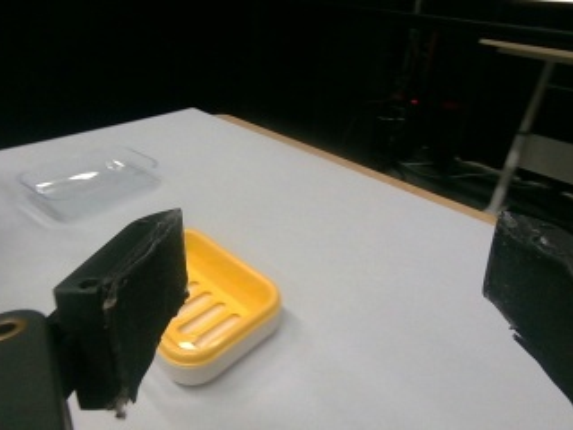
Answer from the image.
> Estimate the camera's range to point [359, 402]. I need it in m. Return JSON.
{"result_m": 0.258}
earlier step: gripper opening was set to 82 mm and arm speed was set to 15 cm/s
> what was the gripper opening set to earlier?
it was set to 82 mm.
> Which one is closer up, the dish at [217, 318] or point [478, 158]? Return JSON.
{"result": "dish at [217, 318]"}
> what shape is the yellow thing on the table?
rectangle with rounded corners
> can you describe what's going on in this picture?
a gripper with two dark, worn fingers is held over a white table. there's a yellow and white slotted dish near the left finger and a clear plastic container further back. the background is mostly dark, with part of another table on the right.
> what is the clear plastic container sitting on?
it's sitting on the white table.
